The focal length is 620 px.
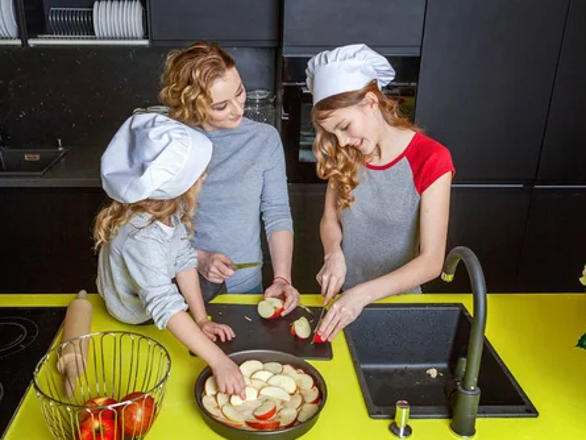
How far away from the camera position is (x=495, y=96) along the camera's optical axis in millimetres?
2608

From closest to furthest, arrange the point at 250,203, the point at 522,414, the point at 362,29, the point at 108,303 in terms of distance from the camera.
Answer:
the point at 522,414
the point at 108,303
the point at 250,203
the point at 362,29

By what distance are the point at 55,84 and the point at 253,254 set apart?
162 cm

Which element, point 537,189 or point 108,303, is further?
point 537,189

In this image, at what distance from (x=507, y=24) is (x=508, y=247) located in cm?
96

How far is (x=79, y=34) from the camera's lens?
2.79 m

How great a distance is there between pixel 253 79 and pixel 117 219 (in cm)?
184

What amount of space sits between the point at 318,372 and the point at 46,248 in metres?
1.86

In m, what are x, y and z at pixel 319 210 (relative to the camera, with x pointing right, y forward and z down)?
(0.11, 2.70, -0.04)

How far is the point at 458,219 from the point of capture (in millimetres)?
2757

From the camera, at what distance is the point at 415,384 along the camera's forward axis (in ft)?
4.68

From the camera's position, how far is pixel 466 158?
2676 millimetres

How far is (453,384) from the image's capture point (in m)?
1.35

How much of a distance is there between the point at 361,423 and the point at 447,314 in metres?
0.47

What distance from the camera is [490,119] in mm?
2637

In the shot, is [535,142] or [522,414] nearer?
[522,414]

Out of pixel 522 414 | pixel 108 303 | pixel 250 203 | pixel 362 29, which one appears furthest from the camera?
pixel 362 29

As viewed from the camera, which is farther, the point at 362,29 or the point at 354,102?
the point at 362,29

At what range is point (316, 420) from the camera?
1.11 meters

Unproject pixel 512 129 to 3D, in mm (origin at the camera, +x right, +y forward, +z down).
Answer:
(925, 2661, -379)

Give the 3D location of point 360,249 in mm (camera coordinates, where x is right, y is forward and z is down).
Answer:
(188, 1757, 84)

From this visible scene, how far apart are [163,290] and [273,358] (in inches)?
10.1

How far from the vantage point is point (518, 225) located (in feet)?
9.17
